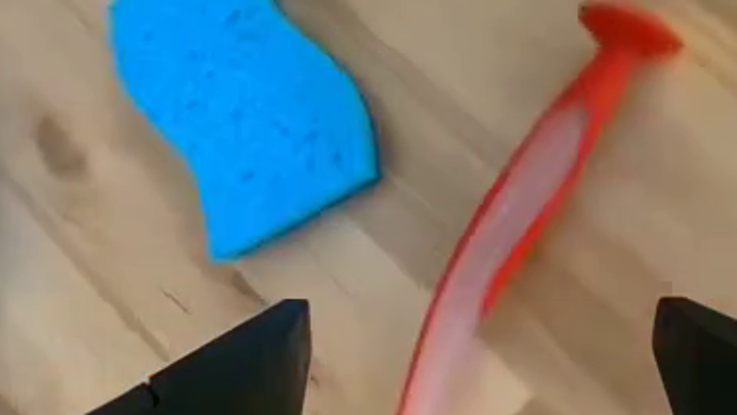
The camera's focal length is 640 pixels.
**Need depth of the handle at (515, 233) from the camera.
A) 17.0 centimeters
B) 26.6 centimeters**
A

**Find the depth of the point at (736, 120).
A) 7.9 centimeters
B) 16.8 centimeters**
B

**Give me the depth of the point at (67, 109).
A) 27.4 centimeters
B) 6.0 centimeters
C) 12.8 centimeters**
A

